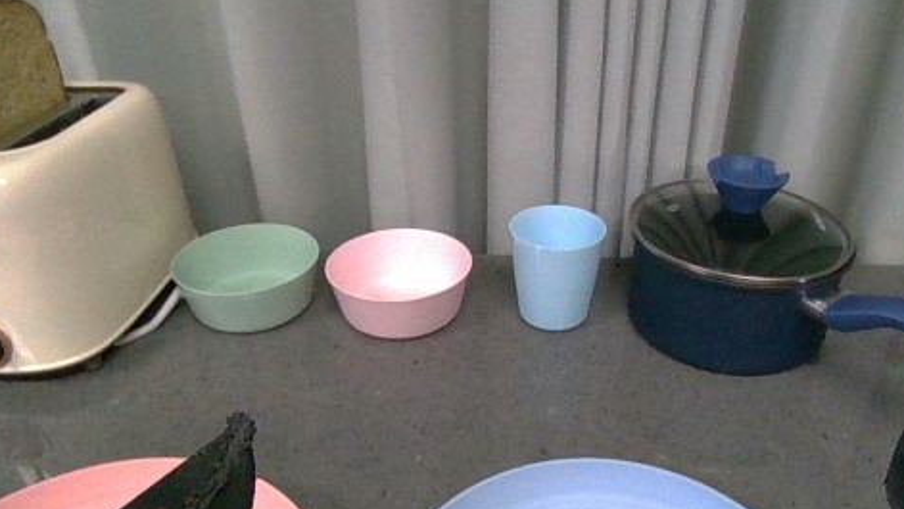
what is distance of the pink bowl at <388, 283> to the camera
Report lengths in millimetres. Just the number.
660
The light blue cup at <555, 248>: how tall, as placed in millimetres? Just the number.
80
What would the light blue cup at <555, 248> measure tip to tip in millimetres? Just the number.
100
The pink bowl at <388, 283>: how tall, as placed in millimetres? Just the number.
43
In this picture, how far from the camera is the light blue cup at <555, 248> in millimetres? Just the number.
634
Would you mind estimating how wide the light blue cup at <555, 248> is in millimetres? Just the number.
63
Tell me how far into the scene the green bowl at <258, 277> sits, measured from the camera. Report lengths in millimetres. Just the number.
673
